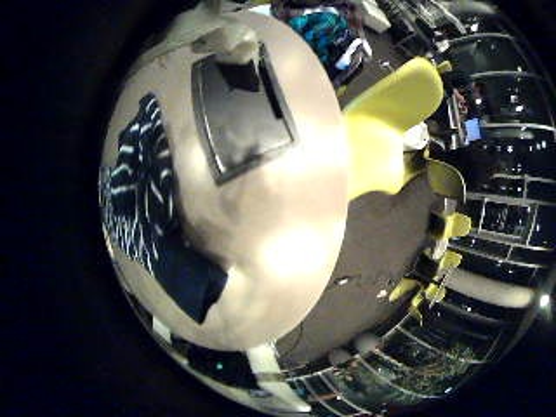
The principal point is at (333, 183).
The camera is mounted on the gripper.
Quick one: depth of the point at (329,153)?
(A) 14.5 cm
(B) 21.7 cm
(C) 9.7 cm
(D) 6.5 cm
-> B
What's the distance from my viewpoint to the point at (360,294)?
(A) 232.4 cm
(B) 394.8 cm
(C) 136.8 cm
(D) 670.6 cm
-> C
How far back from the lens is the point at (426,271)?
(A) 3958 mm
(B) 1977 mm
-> B
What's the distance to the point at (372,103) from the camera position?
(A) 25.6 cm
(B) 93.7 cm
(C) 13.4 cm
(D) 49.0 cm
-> D
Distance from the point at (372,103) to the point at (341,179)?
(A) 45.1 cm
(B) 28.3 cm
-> A
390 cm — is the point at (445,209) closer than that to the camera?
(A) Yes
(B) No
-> A
